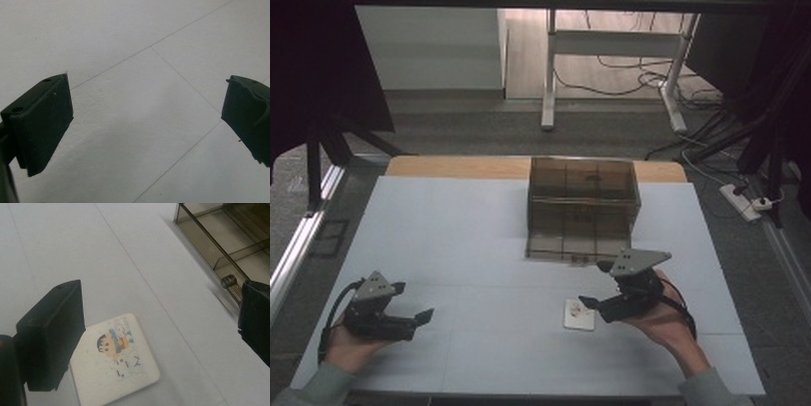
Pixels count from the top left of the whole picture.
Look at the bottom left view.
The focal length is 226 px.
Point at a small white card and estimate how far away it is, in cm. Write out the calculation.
Pixel: (115, 357)
Opposite edges: (73, 375), (146, 344)
Size in the image = sqrt((146 - 73)^2 + (375 - 344)^2) = 79 px
Actual size ≈ 5.6 cm
Distance from the camera = focal length * actual size / size in the image = 226 * 5.6 / 79 = 16.0 cm
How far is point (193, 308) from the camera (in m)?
0.197
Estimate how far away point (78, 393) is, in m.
0.151
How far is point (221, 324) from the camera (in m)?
0.189
